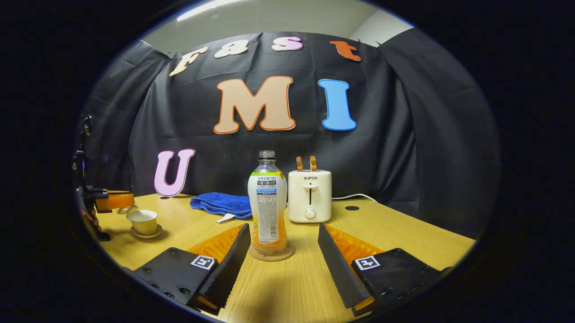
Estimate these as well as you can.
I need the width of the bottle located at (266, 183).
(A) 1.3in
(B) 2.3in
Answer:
B
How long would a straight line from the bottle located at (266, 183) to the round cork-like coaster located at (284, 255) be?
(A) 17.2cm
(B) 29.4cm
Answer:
A
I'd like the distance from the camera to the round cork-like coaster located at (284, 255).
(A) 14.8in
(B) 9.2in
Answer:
B
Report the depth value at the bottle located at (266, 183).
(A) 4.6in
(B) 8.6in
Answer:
B
